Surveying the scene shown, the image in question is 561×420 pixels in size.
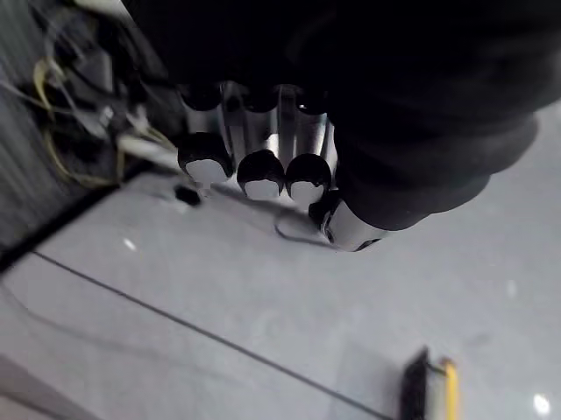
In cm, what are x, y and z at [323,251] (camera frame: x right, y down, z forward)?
(9.7, 9.3, 74.7)

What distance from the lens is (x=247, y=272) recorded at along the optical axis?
0.681 metres

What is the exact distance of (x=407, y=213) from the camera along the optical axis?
0.136 meters

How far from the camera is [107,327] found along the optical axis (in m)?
0.562

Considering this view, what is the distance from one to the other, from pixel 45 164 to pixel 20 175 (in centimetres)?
6.3

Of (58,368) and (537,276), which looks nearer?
(58,368)

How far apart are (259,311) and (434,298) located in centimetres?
43.3

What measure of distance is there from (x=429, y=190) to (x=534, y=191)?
1276 mm

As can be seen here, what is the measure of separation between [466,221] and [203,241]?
833mm

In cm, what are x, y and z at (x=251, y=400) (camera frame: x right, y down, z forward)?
(-6.9, 33.4, 48.7)

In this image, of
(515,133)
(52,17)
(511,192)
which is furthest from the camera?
(511,192)

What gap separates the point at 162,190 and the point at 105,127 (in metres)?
0.232

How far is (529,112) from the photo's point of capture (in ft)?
0.223

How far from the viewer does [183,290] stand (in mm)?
634

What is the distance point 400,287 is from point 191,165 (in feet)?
2.266

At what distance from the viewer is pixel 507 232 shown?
0.847m

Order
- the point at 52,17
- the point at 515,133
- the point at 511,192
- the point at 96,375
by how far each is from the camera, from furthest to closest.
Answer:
the point at 511,192
the point at 52,17
the point at 96,375
the point at 515,133

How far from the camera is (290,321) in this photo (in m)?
0.598

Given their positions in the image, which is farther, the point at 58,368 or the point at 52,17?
the point at 52,17

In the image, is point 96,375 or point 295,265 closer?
point 96,375

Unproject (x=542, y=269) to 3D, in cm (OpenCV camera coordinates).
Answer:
(71.6, 14.5, 74.7)

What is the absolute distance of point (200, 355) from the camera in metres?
0.535

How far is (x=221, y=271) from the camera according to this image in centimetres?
67.7
